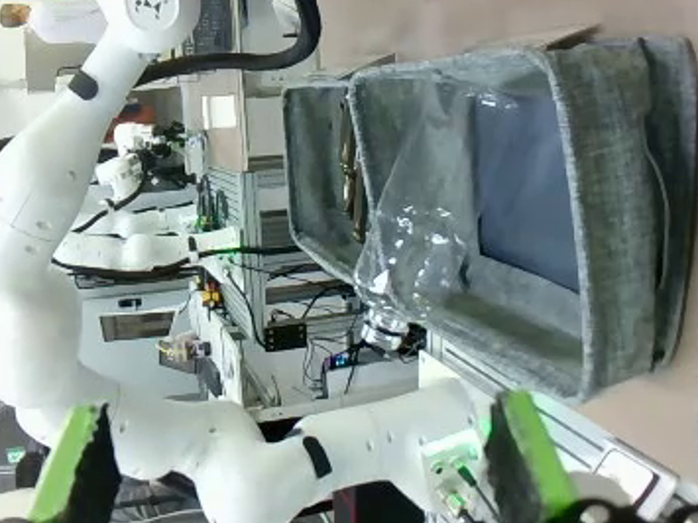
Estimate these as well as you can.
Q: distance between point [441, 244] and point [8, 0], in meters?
Measured point to point, point [441, 244] and point [8, 0] are 5.195 meters apart.

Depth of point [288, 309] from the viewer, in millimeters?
From the viewpoint of this photo, point [288, 309] is 2452 millimeters away.

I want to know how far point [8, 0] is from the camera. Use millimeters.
In camera coordinates, point [8, 0] has a depth of 4685 millimeters.

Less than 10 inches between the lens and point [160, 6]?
no

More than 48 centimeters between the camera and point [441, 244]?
yes

